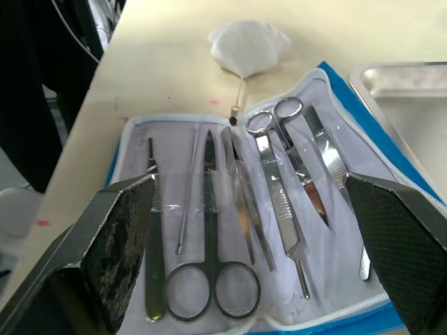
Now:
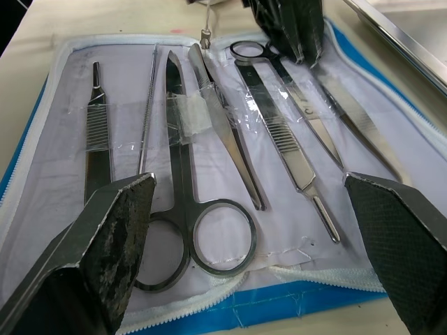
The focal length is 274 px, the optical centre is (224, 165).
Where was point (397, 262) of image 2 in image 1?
on the gripper
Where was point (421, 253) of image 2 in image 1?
on the gripper
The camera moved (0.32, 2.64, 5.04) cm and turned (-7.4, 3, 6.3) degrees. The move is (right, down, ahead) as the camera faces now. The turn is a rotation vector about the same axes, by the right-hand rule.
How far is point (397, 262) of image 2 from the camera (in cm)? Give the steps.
Match in image 1: it moves with the camera, so can't triangulate
Estimated depth ≈ 6.9 cm
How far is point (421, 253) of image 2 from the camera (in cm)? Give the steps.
Match in image 1: it moves with the camera, so can't triangulate
Estimated depth ≈ 6.0 cm
